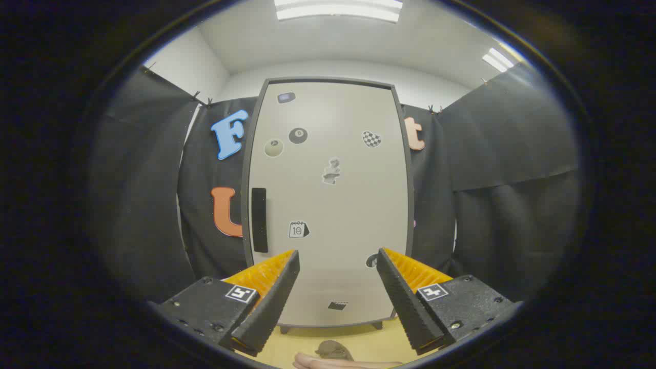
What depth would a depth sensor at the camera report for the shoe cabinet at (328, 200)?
0.356 m.
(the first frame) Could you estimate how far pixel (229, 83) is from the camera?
1.600 m.
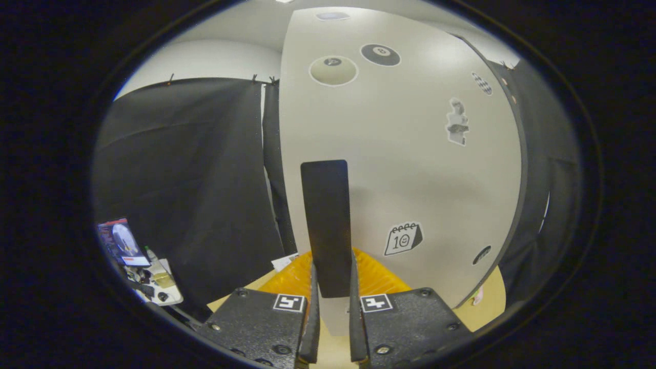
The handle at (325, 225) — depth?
0.117 m.
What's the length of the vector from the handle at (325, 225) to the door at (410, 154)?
0.104 m.
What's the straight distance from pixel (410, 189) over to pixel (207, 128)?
1.176 m.
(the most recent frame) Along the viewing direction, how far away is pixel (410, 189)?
0.144 m.
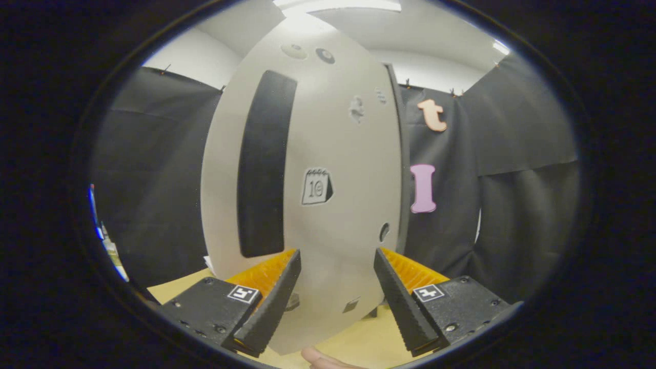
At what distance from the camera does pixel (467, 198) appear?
0.799 m.
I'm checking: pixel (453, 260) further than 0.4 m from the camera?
Yes.
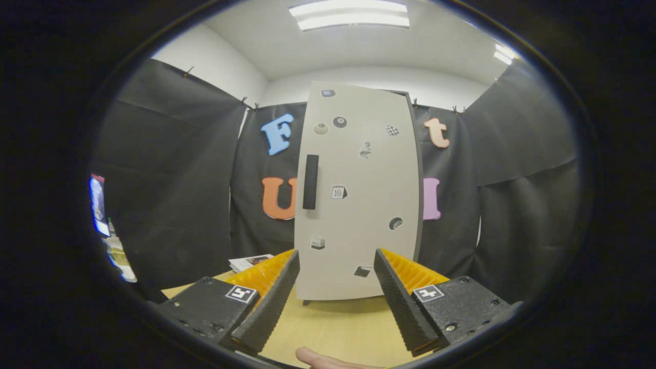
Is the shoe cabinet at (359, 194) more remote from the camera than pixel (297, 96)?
No.
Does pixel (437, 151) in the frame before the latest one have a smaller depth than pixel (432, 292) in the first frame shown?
No.
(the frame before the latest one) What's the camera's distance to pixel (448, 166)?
0.839 m.
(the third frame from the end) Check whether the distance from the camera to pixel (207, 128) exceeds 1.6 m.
No.
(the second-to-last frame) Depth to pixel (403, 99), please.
0.913 m.
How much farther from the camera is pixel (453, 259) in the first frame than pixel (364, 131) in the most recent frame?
0.415 m.
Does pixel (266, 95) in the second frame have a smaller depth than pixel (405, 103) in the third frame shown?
No.
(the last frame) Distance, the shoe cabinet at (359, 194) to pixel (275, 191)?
0.844 m.
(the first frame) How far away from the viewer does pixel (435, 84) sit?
1.596 m.
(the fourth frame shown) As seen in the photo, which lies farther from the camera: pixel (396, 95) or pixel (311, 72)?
Pixel (311, 72).
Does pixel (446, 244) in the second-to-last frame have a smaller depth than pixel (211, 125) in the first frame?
Yes.
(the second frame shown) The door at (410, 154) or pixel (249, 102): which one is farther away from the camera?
Pixel (249, 102).
